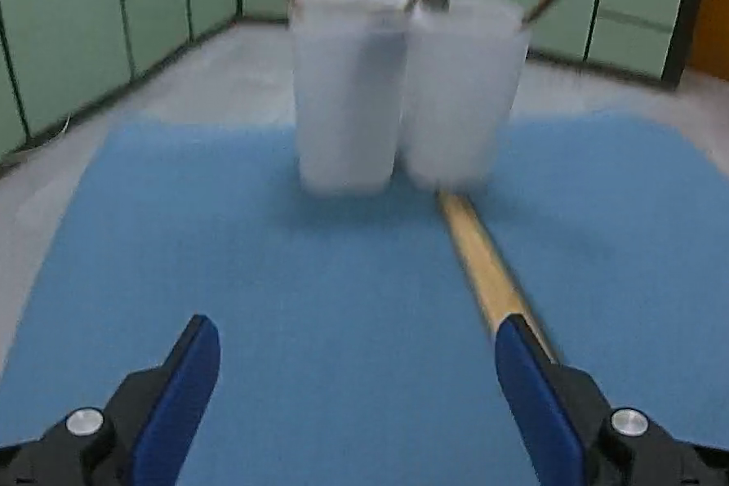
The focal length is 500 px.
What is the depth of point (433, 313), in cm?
25.3
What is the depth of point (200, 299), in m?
0.256
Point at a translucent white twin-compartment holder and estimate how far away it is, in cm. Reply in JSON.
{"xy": [357, 46], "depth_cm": 26.8}
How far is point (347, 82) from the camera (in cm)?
28.3
